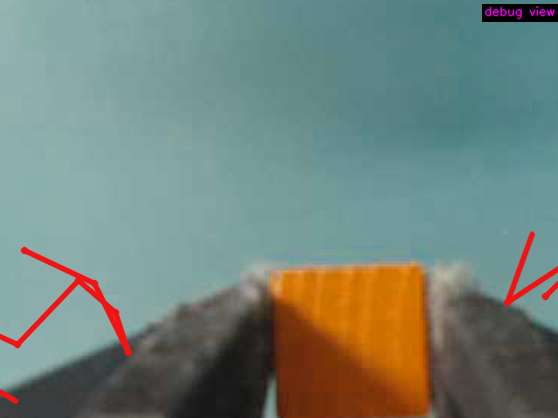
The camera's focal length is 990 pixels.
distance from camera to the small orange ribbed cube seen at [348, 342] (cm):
14.6
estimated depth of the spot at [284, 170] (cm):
31.3
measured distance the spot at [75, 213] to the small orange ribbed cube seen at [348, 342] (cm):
19.1
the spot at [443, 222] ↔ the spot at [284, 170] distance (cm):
5.2
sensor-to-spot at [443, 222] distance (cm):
30.4
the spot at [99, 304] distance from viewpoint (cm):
31.6
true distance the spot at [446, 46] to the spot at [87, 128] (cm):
11.7
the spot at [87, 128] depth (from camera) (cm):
32.3
